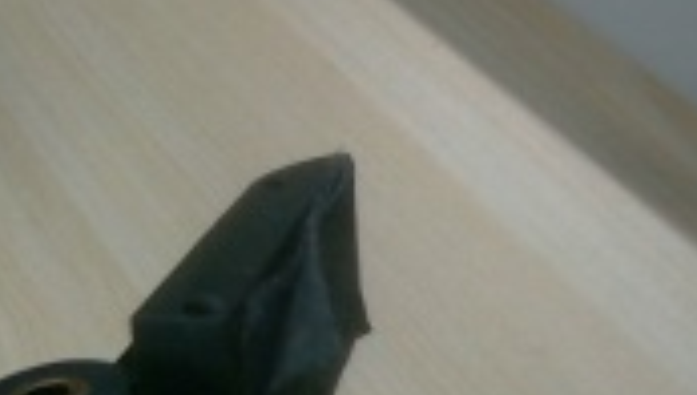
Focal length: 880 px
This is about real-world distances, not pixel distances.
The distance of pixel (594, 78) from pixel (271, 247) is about 17.7 cm.
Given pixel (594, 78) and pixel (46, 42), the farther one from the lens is pixel (46, 42).
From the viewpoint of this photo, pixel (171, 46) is 29.4 cm away.
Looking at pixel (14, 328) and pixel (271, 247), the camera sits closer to pixel (271, 247).
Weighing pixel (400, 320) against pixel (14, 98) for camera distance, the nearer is pixel (400, 320).
